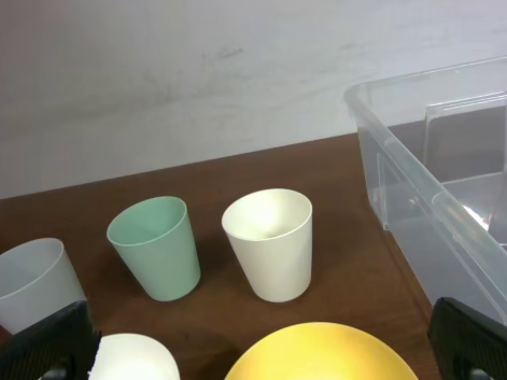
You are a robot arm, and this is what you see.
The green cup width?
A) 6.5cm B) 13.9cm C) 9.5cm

A

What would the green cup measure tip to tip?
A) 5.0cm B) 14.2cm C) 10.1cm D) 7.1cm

C

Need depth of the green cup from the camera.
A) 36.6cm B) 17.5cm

A

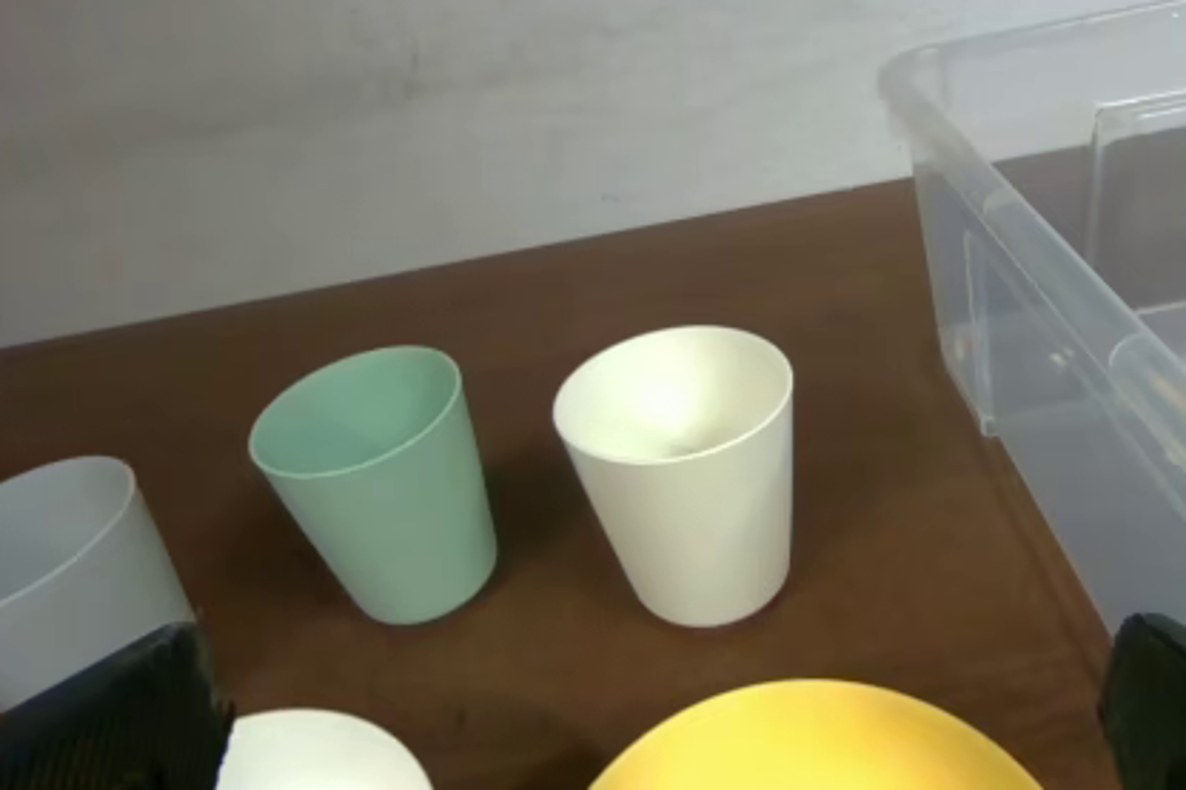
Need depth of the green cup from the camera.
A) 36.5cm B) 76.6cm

A

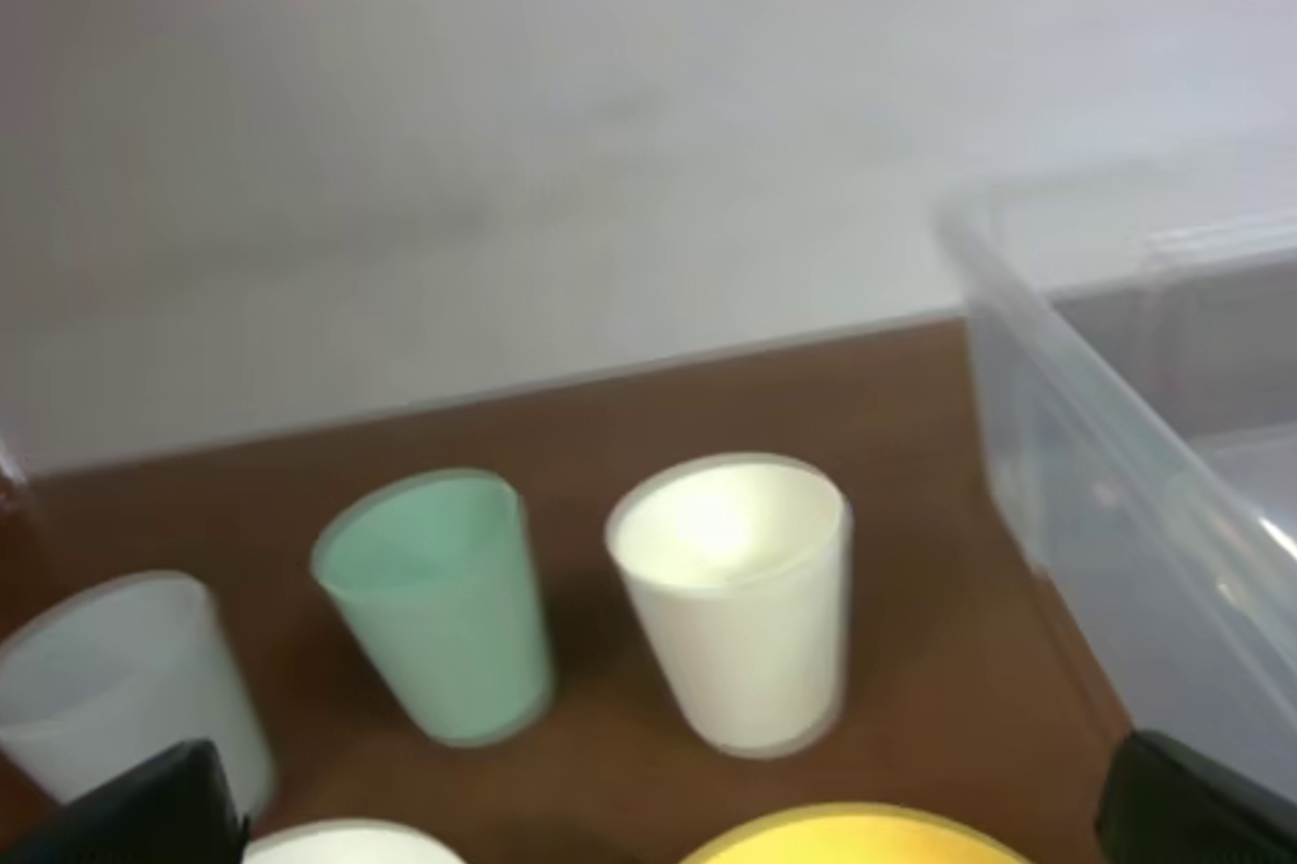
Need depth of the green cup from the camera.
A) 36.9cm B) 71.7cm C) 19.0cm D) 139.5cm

A

